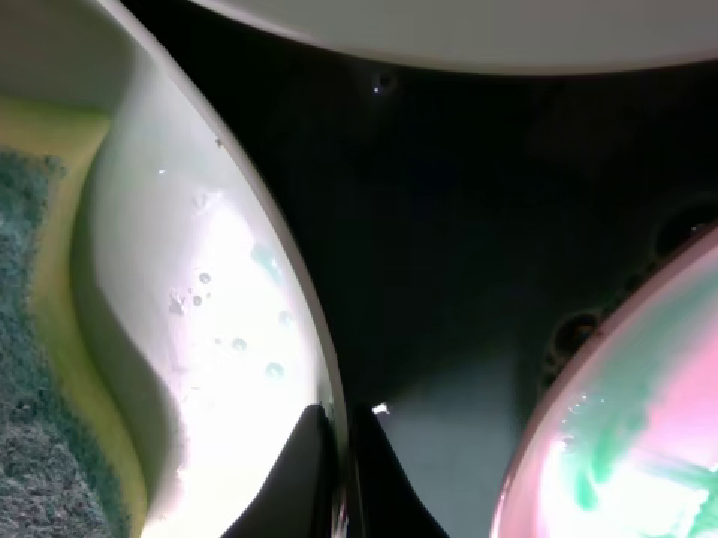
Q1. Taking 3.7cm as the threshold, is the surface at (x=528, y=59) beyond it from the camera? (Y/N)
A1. Y.

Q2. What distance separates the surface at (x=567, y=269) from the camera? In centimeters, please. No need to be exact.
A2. 8cm.

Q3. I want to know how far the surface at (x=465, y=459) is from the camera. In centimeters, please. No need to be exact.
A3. 10cm.

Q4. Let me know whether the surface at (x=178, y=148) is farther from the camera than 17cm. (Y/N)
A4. N.

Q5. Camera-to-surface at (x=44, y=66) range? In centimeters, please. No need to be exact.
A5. 7cm.

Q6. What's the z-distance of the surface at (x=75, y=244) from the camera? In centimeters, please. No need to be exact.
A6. 9cm.

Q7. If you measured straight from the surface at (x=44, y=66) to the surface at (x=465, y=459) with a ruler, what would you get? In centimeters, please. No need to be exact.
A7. 11cm.

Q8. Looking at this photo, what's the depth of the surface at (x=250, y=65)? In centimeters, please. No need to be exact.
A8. 7cm.

